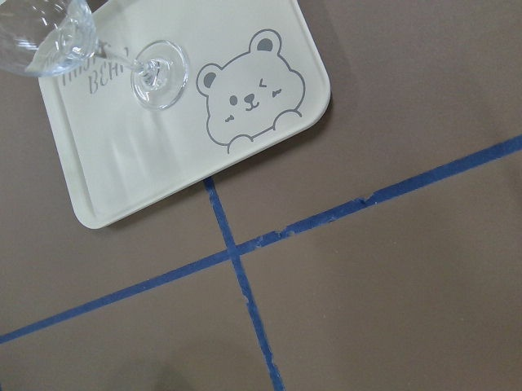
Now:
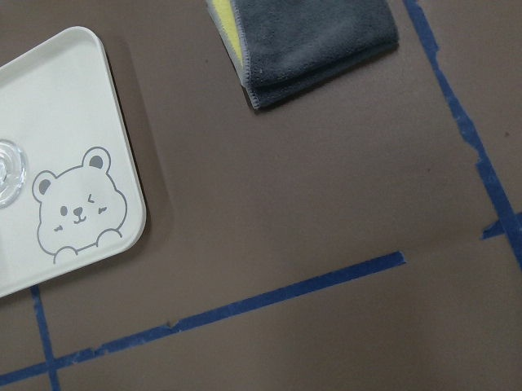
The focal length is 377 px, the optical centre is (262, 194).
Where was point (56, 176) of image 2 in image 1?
[221, 67]
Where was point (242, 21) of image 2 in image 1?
out of view
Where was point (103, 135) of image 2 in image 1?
[272, 16]
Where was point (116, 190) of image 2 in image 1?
[290, 69]
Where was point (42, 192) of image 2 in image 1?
[208, 86]
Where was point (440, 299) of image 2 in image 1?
out of view
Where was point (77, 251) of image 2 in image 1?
[252, 138]
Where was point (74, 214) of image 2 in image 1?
[245, 102]
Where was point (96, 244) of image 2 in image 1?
[273, 128]
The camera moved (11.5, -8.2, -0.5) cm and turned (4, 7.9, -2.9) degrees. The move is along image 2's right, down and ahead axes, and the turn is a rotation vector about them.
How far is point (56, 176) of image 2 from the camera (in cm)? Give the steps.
Match in image 1: (221, 67)
Lens distortion: small
Corrected for the turn = (221, 67) rotated by (-4, -7.9, 2.9) degrees = (175, 90)
Parallax in x = 175 − 56 = 119 px
Pixels from centre = 175 − 262 = -87 px
Depth = (focal length × move right − pixels from centre × move ahead) / parallax = (377 × 11.5 − (-87) × (-0.5)) / 119 = (4335.5 − 43.5) / 119 = 4292 / 119 = 36.1 cm
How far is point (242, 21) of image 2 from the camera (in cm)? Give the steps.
Match in image 1: out of view, so can't triangulate
Depth ≈ 30.6 cm
